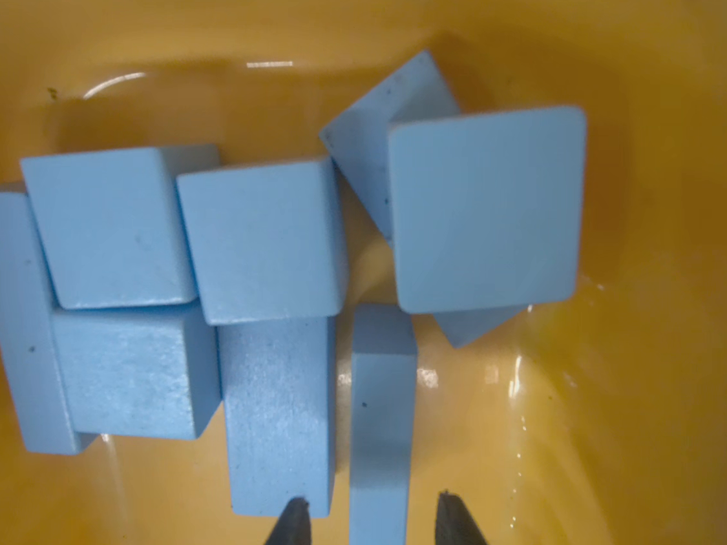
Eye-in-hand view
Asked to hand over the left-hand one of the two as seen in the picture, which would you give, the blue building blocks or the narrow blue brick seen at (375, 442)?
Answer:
The blue building blocks.
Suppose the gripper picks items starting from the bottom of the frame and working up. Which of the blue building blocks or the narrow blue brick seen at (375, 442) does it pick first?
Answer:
The narrow blue brick.
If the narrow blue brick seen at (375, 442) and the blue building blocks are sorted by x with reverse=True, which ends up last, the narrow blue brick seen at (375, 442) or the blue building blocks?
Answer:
The blue building blocks.
